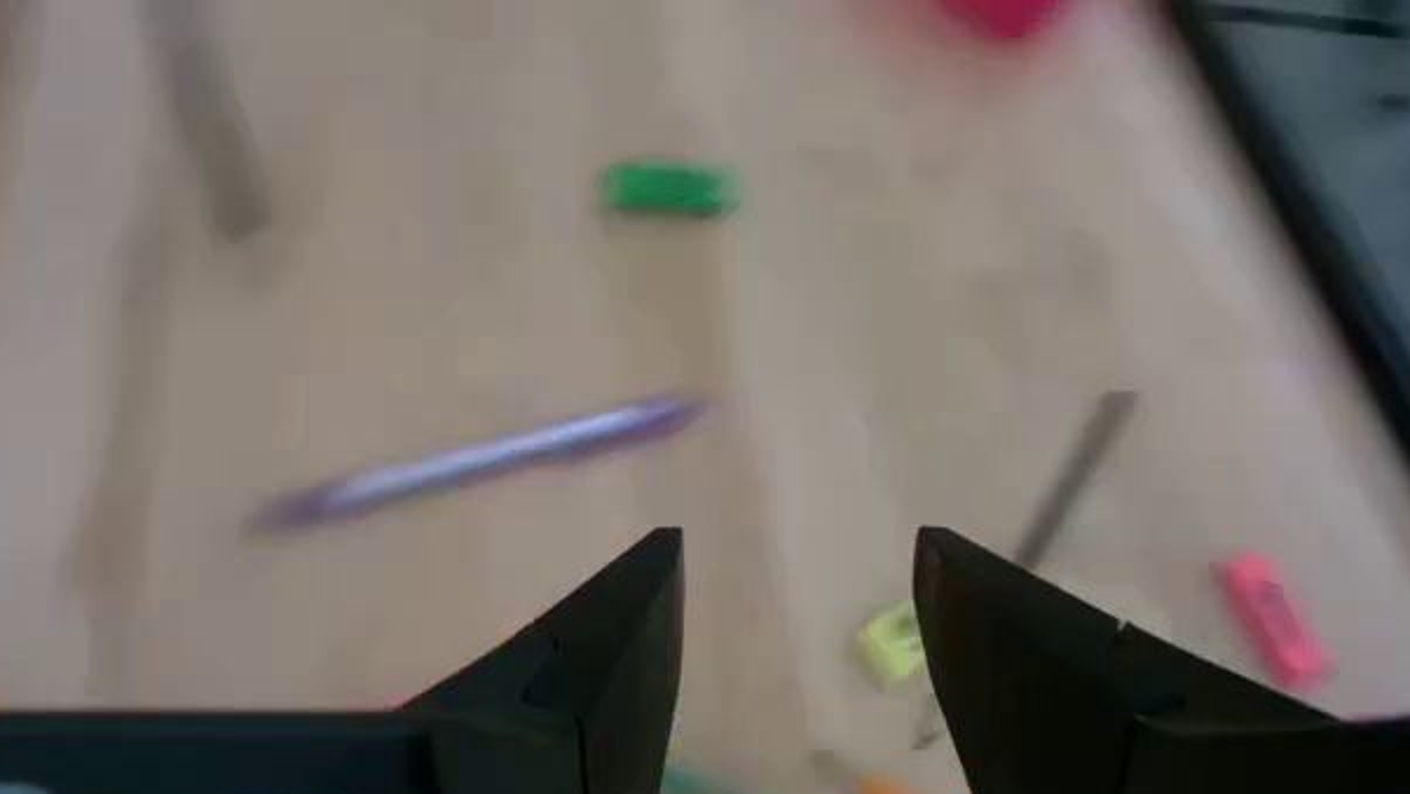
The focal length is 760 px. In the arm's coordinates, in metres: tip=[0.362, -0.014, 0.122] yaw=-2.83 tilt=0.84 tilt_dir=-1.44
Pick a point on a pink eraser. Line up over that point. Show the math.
Pink eraser: pixel (1291, 647)
Spot straight below the gripper: (668, 682)
Gap right in the image ≈ 0.229 m
Gap up in the image ≈ 0.020 m
Image right, in the arm's axes = (cos(yaw), sin(yaw)) = (cos(-2.83), sin(-2.83)) = (-0.952, -0.307)
Image up, in the arm's axes = (-sin(yaw), cos(yaw)) = (0.307, -0.952)
Move = gap right × image right + gap up × image up = 0.229 × (-0.952, -0.307) + 0.020 × (0.307, -0.952) = (-0.212, -0.089) m
Goal = tip + move = (0.362, -0.014) + (-0.212, -0.089) = (0.150, -0.103) m
Distance to move = √((-0.212)² + (-0.089)²) = 0.230 m
Lined up before moving (within 0.02 m)? 0.230 ≥ 0.02, so no
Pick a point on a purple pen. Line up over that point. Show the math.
Purple pen: pixel (656, 418)
Spot straight below the gripper: (668, 682)
Gap right in the image ≈ -0.008 m
Gap up in the image ≈ 0.083 m
Image right, in the arm's axes = (cos(yaw), sin(yaw)) = (cos(-2.83), sin(-2.83)) = (-0.952, -0.307)
Image up, in the arm's axes = (-sin(yaw), cos(yaw)) = (0.307, -0.952)
Move = gap right × image right + gap up × image up = -0.008 × (-0.952, -0.307) + 0.083 × (0.307, -0.952) = (0.033, -0.077) m
Goal = tip + move = (0.362, -0.014) + (0.033, -0.077) = (0.395, -0.091) m
Distance to move = √(0.033² + (-0.077)²) = 0.084 m
Lined up before moving (within 0.02 m)? 0.084 ≥ 0.02, so no
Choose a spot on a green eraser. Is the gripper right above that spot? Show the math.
Green eraser: pixel (682, 188)
Spot straight below the gripper: (668, 682)
Gap right in the image ≈ -0.003 m
Gap up in the image ≈ 0.183 m
Image right, in the arm's axes = (cos(yaw), sin(yaw)) = (cos(-2.83), sin(-2.83)) = (-0.952, -0.307)
Image up, in the arm's axes = (-sin(yaw), cos(yaw)) = (0.307, -0.952)
Move = gap right × image right + gap up × image up = -0.003 × (-0.952, -0.307) + 0.183 × (0.307, -0.952) = (0.059, -0.173) m
Goal = tip + move = (0.362, -0.014) + (0.059, -0.173) = (0.421, -0.187) m
Distance to move = √(0.059² + (-0.173)²) = 0.183 m
Lined up (within 0.02 m)? 0.183 ≥ 0.02, so no
